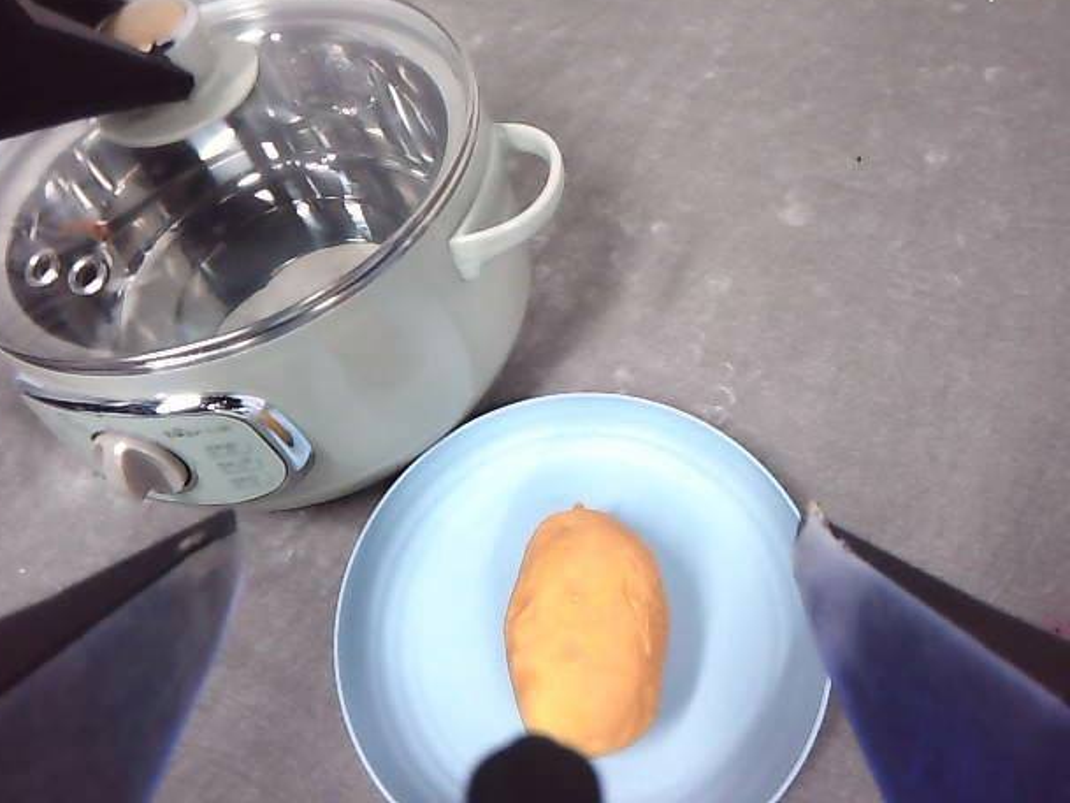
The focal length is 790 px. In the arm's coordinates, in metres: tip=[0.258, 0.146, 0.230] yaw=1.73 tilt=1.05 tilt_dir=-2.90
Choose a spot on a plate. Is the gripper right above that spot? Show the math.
Plate: at (420, 593)
Spot straight below the gripper: (593, 798)
Gap right in the image ≈ -0.072 m
Gap up in the image ≈ 0.082 m
Image right, in the arm's axes = (cos(yaw), sin(yaw)) = (cos(1.73), sin(1.73)) = (-0.159, 0.987)
Image up, in the arm's axes = (-sin(yaw), cos(yaw)) = (-0.987, -0.159)
Move = gap right · image right + gap up · image up = -0.072 · (-0.159, 0.987) + 0.082 · (-0.987, -0.159) = (-0.069, -0.084) m
Goal = tip + move = (0.258, 0.146) + (-0.069, -0.084) = (0.189, 0.062) m
Distance to move = √((-0.069)² + (-0.084)²) = 0.109 m
Lined up (within 0.02 m)? 0.109 ≥ 0.02, so no
